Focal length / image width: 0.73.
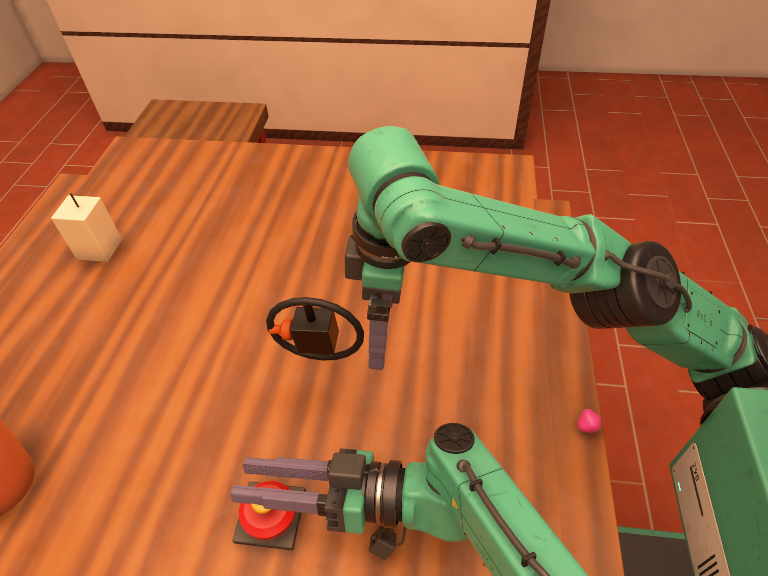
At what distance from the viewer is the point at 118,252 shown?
1.015 m

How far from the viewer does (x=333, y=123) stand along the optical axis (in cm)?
247.2

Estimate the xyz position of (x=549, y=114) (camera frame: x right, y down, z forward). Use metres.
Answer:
(0.774, -0.811, 2.632)

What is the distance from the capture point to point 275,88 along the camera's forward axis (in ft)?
7.801

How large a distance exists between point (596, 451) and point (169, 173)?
95.3 cm

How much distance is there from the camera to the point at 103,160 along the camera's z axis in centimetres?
120.2

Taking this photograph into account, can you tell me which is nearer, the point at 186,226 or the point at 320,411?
the point at 320,411

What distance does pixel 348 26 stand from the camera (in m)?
2.143

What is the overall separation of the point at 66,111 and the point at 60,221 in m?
2.247

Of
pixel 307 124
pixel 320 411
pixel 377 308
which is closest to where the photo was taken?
pixel 377 308

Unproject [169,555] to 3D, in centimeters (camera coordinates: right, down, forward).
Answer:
(-25.5, 31.8, 67.0)

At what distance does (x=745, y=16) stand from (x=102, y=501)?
3.151 m

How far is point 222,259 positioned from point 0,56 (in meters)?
2.713

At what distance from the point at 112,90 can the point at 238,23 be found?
71.5cm

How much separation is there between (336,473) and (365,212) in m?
0.275

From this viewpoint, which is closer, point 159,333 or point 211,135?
point 159,333

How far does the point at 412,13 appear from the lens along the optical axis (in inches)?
81.81

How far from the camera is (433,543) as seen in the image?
67.0cm

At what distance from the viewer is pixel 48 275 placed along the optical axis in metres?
0.982

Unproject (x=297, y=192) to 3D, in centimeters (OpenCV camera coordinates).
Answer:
(-17.1, -18.9, 111.2)

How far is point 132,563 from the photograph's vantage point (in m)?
0.665

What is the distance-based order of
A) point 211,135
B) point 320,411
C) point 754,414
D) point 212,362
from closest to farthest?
1. point 754,414
2. point 320,411
3. point 212,362
4. point 211,135

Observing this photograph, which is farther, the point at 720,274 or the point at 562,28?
the point at 562,28
